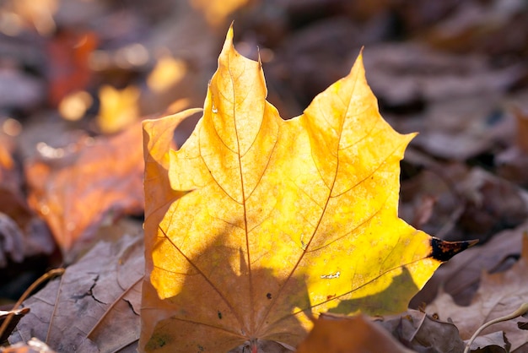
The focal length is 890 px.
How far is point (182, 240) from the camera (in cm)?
28.7
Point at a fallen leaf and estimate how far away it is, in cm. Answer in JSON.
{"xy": [86, 185], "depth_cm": 43.9}
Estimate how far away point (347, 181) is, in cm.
29.1
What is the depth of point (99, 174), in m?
0.44
